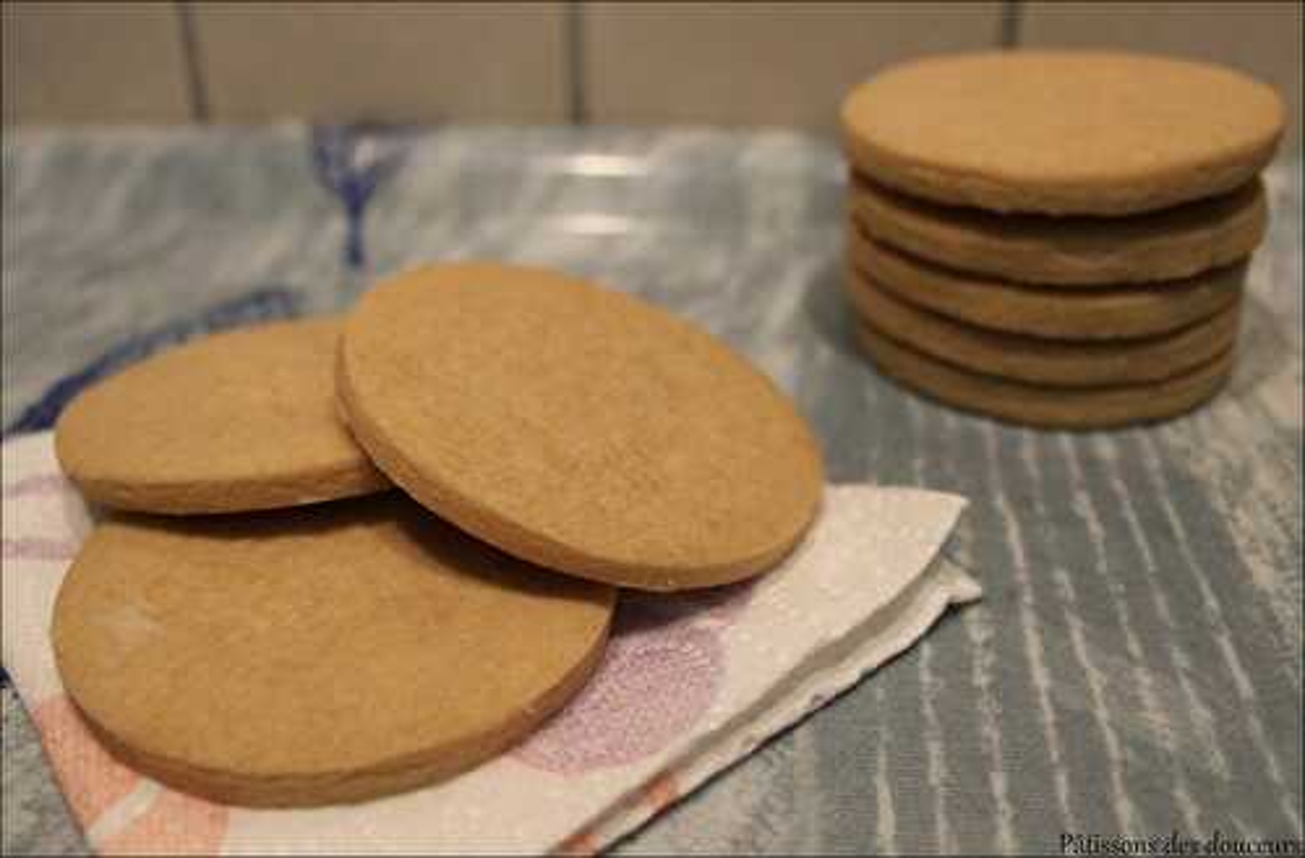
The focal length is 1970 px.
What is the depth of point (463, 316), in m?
0.321
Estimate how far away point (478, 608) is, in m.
0.290
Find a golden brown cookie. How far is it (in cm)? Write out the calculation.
Pixel: (314, 650)
Edges: (58, 650), (601, 650)
Size in pixels = 601 - 58 = 543 px
Actual size ~ 7.8 cm
Depth = focal length * actual size / size in pixels = 1970 * 7.8 / 543 = 28.3 cm
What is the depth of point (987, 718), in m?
0.300
